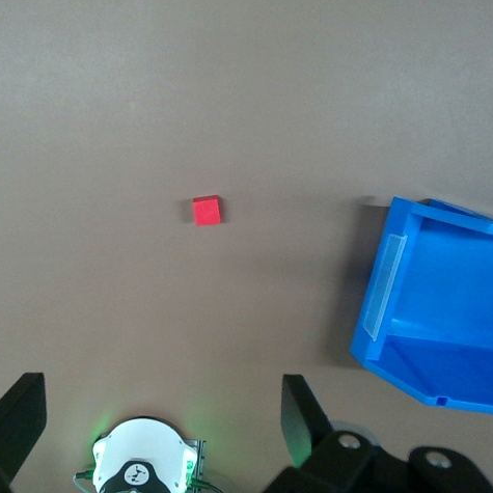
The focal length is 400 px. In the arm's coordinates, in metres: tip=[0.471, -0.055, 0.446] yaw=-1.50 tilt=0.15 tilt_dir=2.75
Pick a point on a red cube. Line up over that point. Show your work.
Red cube: pixel (206, 207)
Spot straight below the gripper: (202, 226)
Gap right in the image: about 0.005 m
Gap up in the image: about 0.029 m
Image right, in the arm's axes = (cos(yaw), sin(yaw)) = (cos(-1.50), sin(-1.50)) = (0.071, -0.997)
Image up, in the arm's axes = (-sin(yaw), cos(yaw)) = (0.997, 0.071)
Move = gap right * image right + gap up * image up = 0.005 * (0.071, -0.997) + 0.029 * (0.997, 0.071) = (0.029, -0.003) m
Target = tip + move = (0.471, -0.055) + (0.029, -0.003) = (0.500, -0.058) m
Length of the move = sqrt(0.029^2 + (-0.003)^2) = 0.029 m
Lined up to begin with (within 0.02 m)? 0.029 >= 0.02, so no
